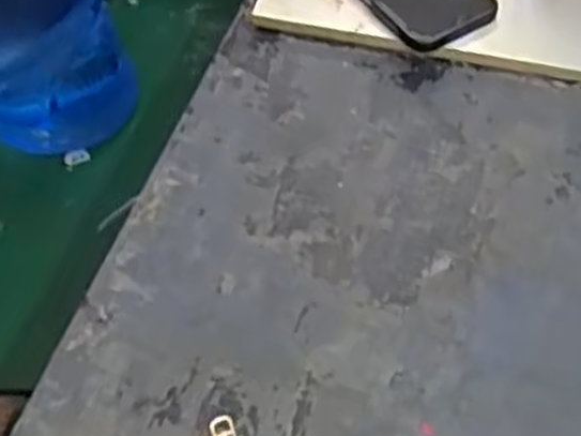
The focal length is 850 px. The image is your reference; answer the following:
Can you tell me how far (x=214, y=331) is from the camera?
49.6cm

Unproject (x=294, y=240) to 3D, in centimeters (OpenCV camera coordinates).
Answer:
(0.3, 1.4, 53.3)

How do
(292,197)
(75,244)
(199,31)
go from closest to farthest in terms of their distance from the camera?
(292,197) < (75,244) < (199,31)

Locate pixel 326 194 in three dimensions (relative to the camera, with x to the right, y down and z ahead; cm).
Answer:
(2.4, -1.5, 55.4)

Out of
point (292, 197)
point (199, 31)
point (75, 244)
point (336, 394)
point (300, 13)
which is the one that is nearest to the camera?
point (336, 394)

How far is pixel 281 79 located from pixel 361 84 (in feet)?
0.187

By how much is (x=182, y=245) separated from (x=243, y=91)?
0.451 feet

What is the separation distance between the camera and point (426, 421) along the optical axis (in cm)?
45.1

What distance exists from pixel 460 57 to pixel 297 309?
0.757ft

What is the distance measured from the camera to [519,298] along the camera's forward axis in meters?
0.492

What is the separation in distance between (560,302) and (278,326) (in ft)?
0.542

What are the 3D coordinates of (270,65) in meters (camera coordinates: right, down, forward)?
(-0.014, -0.111, 0.626)

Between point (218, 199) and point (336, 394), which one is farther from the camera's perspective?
point (218, 199)

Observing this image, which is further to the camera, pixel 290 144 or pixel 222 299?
pixel 290 144

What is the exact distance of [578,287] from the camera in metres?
0.493

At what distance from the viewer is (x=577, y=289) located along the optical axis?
0.493 m

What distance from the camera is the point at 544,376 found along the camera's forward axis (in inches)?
18.05

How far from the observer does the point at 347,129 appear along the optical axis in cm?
58.8

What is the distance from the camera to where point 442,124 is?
577 mm

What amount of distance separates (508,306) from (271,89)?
0.777 feet

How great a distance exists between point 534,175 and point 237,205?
19.5 centimetres

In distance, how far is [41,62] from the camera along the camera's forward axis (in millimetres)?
1471

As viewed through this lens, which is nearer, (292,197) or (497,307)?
(497,307)
